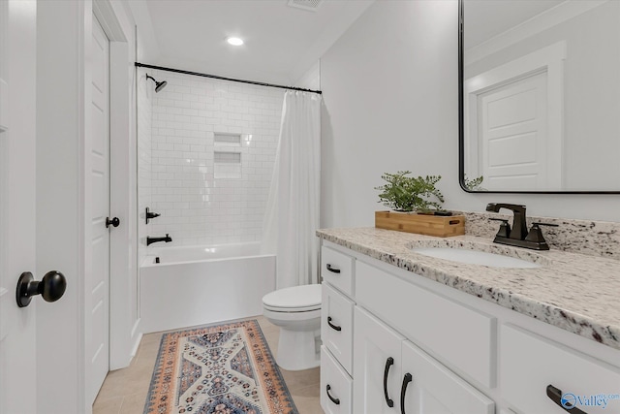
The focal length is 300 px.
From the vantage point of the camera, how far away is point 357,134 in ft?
7.51

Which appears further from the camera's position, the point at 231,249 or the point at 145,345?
the point at 231,249

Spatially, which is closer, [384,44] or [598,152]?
[598,152]

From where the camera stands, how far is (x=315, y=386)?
1700 mm

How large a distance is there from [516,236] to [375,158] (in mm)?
1137

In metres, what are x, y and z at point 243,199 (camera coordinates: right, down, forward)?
(-0.80, -0.09, 3.61)

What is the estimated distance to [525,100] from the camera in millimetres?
1125

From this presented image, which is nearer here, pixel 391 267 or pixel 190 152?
pixel 391 267

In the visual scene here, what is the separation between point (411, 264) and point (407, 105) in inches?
49.1

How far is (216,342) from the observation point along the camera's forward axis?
2.18 metres

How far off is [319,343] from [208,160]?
2.36 m

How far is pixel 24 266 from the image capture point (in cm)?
54

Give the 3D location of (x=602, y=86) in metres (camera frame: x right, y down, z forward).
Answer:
(0.90, -0.37, 0.93)

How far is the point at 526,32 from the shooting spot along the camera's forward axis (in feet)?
3.72

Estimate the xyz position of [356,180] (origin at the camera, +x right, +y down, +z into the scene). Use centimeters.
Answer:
(36, -20, 233)

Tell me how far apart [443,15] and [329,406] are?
6.44ft

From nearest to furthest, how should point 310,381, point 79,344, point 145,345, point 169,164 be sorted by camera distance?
1. point 79,344
2. point 310,381
3. point 145,345
4. point 169,164

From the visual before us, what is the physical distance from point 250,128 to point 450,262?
126 inches

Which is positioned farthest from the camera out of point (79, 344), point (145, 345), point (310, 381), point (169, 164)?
point (169, 164)

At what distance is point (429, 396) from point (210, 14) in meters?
2.75

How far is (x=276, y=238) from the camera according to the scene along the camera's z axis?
280 cm

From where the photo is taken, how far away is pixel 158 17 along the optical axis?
7.79 ft

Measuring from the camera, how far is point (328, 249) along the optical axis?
1362 mm
